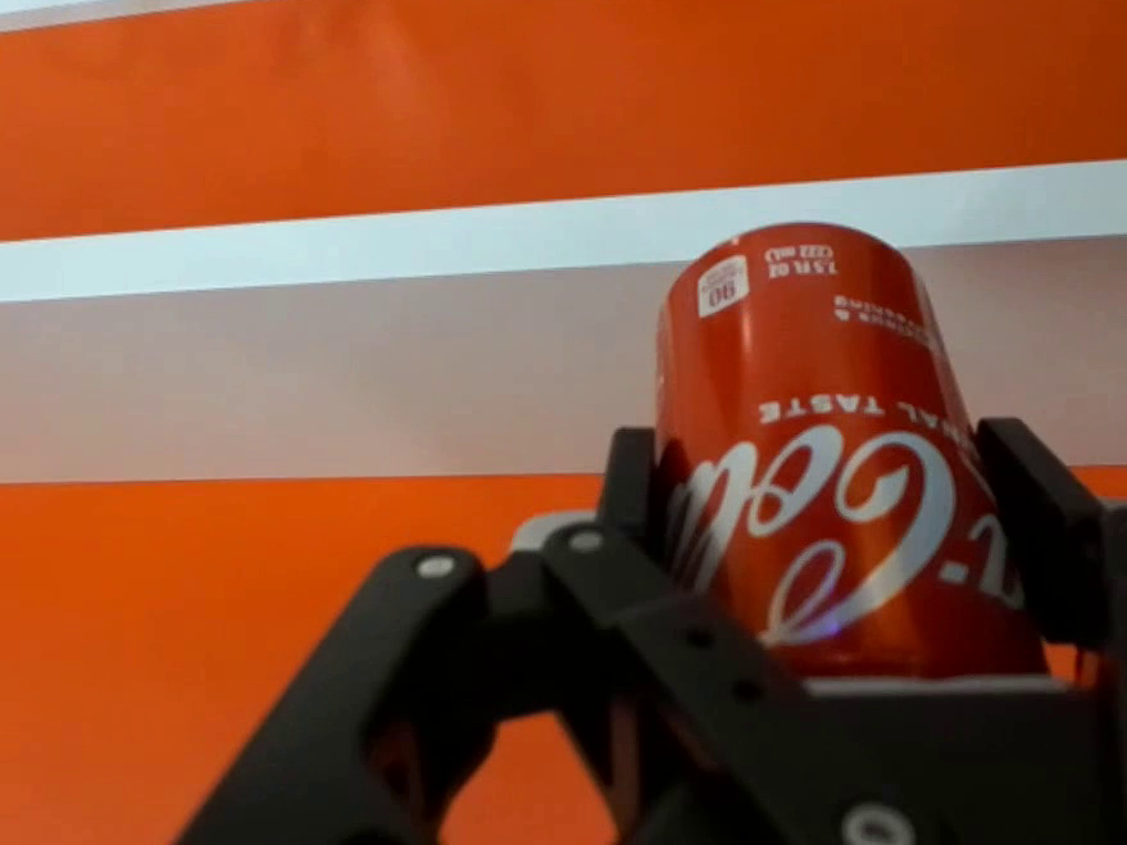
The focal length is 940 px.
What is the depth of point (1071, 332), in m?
0.317
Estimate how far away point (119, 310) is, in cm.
33.6
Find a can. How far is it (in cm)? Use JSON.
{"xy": [817, 346], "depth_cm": 15.0}
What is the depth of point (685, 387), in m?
0.160
